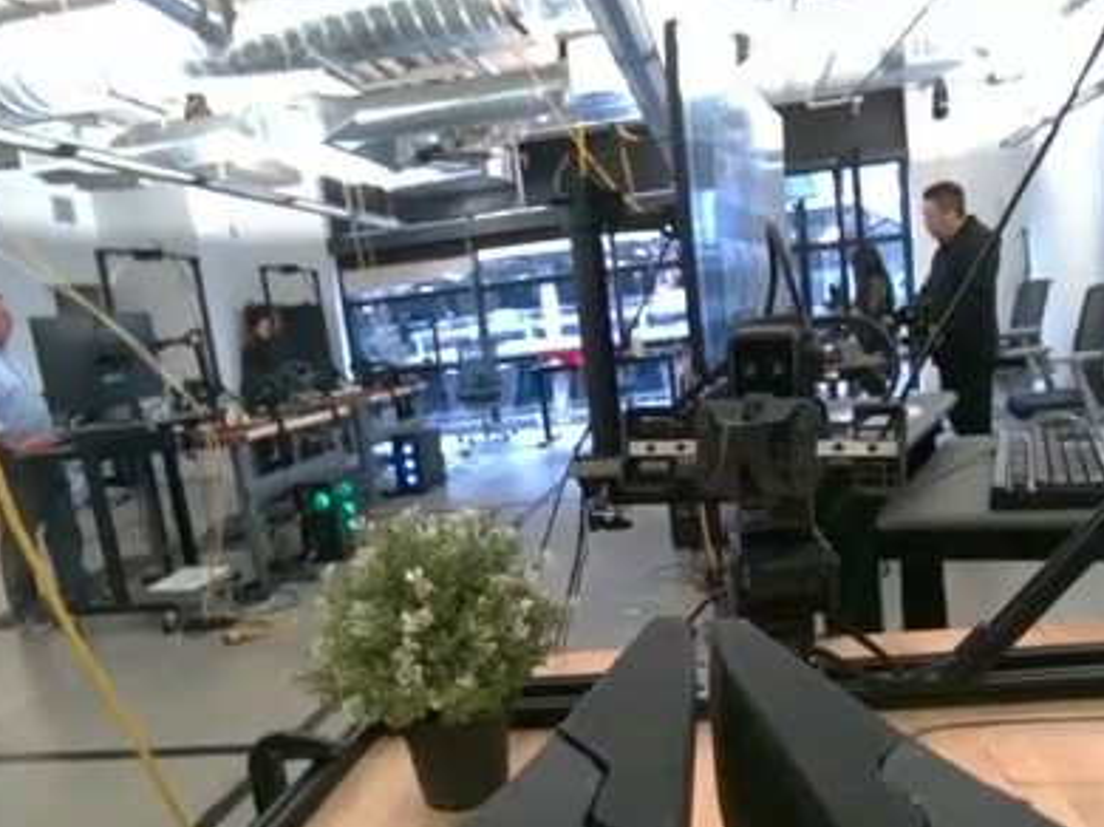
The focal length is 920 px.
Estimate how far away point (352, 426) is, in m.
4.781
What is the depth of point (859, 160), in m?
4.655
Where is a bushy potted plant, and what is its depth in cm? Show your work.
Location: (440, 616)
Opposite edges: (318, 610), (523, 683)
Apparent size = √((523 - 318)² + (683 - 610)²) = 218 px
Real size ≈ 14.7 cm
Distance from the camera = focal length × real size / apparent size = 920 × 14.7 / 218 = 62.0 cm
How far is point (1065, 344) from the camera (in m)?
4.650
